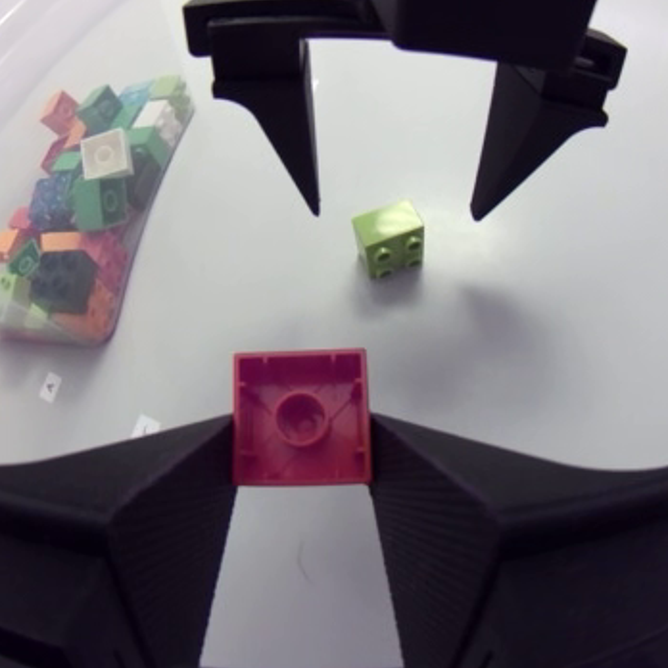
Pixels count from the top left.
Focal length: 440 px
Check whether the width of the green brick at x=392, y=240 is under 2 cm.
no
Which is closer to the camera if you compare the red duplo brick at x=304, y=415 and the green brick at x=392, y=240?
the red duplo brick
